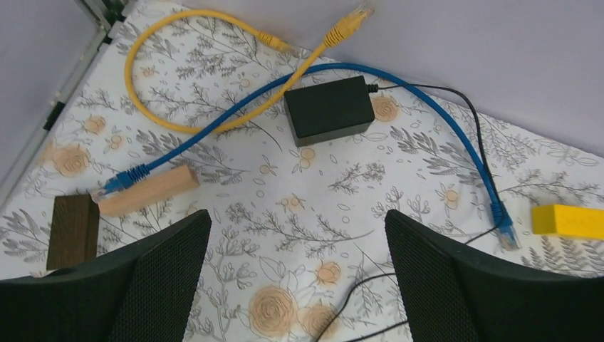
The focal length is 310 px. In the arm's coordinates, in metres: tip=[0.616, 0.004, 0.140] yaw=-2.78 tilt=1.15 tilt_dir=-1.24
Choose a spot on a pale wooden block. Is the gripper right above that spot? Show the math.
Pale wooden block: pixel (149, 191)
Spot straight below the gripper: (291, 233)
Gap right in the image: about -0.117 m
Gap up in the image: about 0.030 m
Image right, in the arm's axes = (cos(yaw), sin(yaw)) = (cos(-2.78), sin(-2.78)) = (-0.935, -0.354)
Image up, in the arm's axes = (-sin(yaw), cos(yaw)) = (0.354, -0.935)
Move = gap right * image right + gap up * image up = -0.117 * (-0.935, -0.354) + 0.030 * (0.354, -0.935) = (0.120, 0.013) m
Goal = tip + move = (0.616, 0.004) + (0.120, 0.013) = (0.736, 0.017) m
Distance to move = sqrt(0.120^2 + 0.013^2) = 0.121 m
Lined up (within 0.02 m)? 0.121 >= 0.02, so no
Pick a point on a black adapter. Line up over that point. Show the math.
Black adapter: pixel (330, 110)
Spot straight below the gripper: (291, 233)
Gap right in the image: about 0.030 m
Gap up in the image: about 0.102 m
Image right, in the arm's axes = (cos(yaw), sin(yaw)) = (cos(-2.78), sin(-2.78)) = (-0.935, -0.354)
Image up, in the arm's axes = (-sin(yaw), cos(yaw)) = (0.354, -0.935)
Move = gap right * image right + gap up * image up = 0.030 * (-0.935, -0.354) + 0.102 * (0.354, -0.935) = (0.008, -0.106) m
Goal = tip + move = (0.616, 0.004) + (0.008, -0.106) = (0.624, -0.102) m
Distance to move = sqrt(0.008^2 + (-0.106)^2) = 0.106 m
Already lined up (within 0.02 m)? 0.106 >= 0.02, so no
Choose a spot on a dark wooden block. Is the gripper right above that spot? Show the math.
Dark wooden block: pixel (72, 223)
Spot straight below the gripper: (291, 233)
Gap right in the image: about -0.179 m
Gap up in the image: about 0.005 m
Image right, in the arm's axes = (cos(yaw), sin(yaw)) = (cos(-2.78), sin(-2.78)) = (-0.935, -0.354)
Image up, in the arm's axes = (-sin(yaw), cos(yaw)) = (0.354, -0.935)
Move = gap right * image right + gap up * image up = -0.179 * (-0.935, -0.354) + 0.005 * (0.354, -0.935) = (0.169, 0.059) m
Goal = tip + move = (0.616, 0.004) + (0.169, 0.059) = (0.785, 0.063) m
Distance to move = sqrt(0.169^2 + 0.059^2) = 0.179 m
Lined up (within 0.02 m)? 0.179 >= 0.02, so no
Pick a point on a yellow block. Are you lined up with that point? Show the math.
Yellow block: pixel (570, 221)
Spot straight below the gripper: (291, 233)
Gap right in the image: about 0.234 m
Gap up in the image: about 0.009 m
Image right, in the arm's axes = (cos(yaw), sin(yaw)) = (cos(-2.78), sin(-2.78)) = (-0.935, -0.354)
Image up, in the arm's axes = (-sin(yaw), cos(yaw)) = (0.354, -0.935)
Move = gap right * image right + gap up * image up = 0.234 * (-0.935, -0.354) + 0.009 * (0.354, -0.935) = (-0.216, -0.091) m
Goal = tip + move = (0.616, 0.004) + (-0.216, -0.091) = (0.400, -0.087) m
Distance to move = sqrt((-0.216)^2 + (-0.091)^2) = 0.234 m
Lined up (within 0.02 m)? 0.234 >= 0.02, so no
